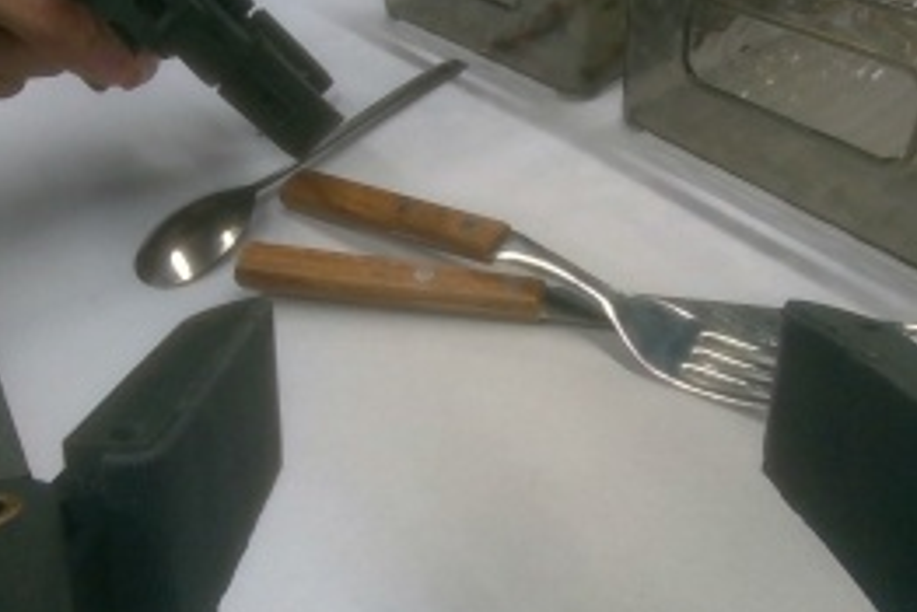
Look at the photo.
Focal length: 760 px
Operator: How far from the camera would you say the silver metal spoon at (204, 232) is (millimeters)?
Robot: 275
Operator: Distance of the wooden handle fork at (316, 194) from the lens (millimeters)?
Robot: 273
